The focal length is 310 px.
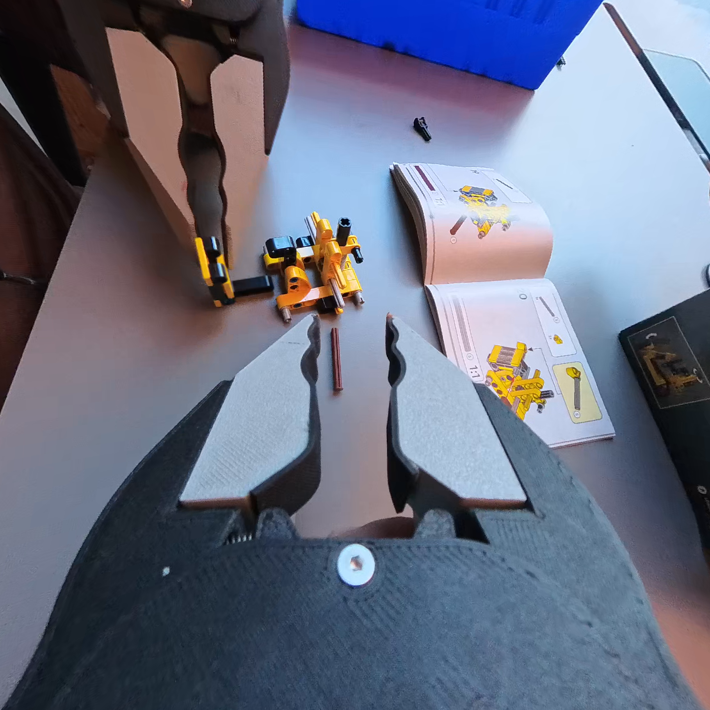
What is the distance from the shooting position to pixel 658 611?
0.171m

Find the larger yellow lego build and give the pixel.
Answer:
(318, 266)

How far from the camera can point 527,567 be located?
51 mm

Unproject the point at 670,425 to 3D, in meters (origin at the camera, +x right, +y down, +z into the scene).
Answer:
(0.204, 0.045, 0.205)

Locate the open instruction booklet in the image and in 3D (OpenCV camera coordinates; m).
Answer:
[490,298], at (0.096, -0.041, 0.222)

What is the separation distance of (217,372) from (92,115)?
1051 millimetres

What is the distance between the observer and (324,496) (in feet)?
0.537

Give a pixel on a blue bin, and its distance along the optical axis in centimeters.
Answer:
(446, 26), 29.7 centimeters

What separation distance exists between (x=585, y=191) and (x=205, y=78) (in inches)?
12.75

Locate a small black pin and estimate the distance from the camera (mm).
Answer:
(422, 128), 278 mm

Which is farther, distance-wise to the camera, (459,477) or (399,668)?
(459,477)

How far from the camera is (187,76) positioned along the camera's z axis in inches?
6.46

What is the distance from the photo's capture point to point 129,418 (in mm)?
161

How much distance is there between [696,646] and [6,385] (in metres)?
0.405

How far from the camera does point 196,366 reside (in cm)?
17.6

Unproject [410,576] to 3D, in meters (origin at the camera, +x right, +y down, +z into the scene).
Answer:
(0.009, 0.034, 0.049)

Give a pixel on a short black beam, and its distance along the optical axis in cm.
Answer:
(253, 285), 19.2 cm

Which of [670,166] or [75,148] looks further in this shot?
[75,148]

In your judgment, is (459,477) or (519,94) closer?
(459,477)

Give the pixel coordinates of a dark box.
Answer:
[685, 399]

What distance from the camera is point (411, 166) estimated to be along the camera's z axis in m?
0.247

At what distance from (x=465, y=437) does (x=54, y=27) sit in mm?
380

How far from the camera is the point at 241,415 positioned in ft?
0.270
